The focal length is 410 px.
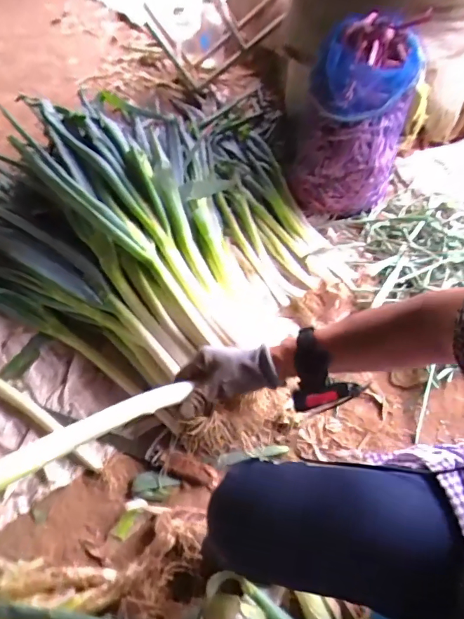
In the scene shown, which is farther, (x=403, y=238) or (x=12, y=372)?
(x=403, y=238)

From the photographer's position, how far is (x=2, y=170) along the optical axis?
124.5cm

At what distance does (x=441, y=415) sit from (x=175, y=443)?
1.812 feet

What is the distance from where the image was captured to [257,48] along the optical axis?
1705 millimetres

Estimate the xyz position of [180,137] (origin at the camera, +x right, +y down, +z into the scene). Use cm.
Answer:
(-15.2, -50.3, 125.4)

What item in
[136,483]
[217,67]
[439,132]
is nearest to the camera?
[136,483]

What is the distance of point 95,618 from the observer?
23.11 inches

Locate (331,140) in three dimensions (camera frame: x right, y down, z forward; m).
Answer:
(0.243, -0.410, 1.050)

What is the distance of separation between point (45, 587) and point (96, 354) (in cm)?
47.2

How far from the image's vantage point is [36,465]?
1.207 feet

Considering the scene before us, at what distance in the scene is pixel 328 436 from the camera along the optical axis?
85.4 cm

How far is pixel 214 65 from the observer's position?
170.5cm

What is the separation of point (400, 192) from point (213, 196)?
532 mm

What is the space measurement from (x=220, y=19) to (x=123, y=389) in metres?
1.463

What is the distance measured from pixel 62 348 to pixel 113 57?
1488 millimetres

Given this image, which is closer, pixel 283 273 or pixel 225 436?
pixel 225 436

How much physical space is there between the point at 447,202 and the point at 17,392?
1.186m

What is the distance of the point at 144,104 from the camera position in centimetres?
172.3

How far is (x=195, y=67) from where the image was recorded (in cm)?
168.0

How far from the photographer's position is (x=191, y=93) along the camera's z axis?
158.7cm

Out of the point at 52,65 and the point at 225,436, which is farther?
the point at 52,65

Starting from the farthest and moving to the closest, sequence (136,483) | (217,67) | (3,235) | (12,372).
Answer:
1. (217,67)
2. (3,235)
3. (12,372)
4. (136,483)

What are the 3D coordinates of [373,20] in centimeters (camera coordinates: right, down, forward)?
(29.9, -61.0, 92.9)
